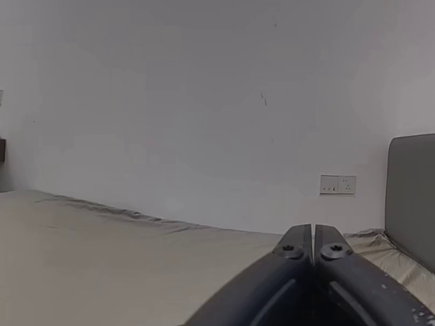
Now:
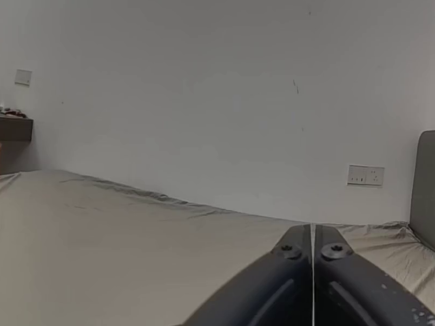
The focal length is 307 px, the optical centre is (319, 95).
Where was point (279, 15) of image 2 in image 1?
[246, 27]
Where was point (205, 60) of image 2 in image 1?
[174, 75]
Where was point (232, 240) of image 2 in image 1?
[206, 255]
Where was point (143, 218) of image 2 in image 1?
[117, 236]
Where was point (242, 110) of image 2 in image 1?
[211, 123]
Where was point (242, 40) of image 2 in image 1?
[209, 53]
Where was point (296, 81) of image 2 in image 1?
[264, 94]
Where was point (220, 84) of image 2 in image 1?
[189, 98]
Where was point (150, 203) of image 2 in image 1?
[124, 220]
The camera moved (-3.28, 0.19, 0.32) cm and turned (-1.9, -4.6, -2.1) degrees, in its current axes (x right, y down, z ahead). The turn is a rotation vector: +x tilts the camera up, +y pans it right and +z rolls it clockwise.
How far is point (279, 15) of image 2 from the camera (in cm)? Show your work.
In image 1: (246, 27)
Lens distortion: small
Corrected for the turn = (246, 27) rotated by (1.9, 4.6, 2.1) degrees = (274, 15)
Parallax in x = 274 - 279 = -5 px, too small to triangulate
Depth by eye: about 153.8 cm
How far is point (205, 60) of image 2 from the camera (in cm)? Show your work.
In image 1: (174, 75)
Lens distortion: too large to triangulate
Depth by eye: about 148.0 cm
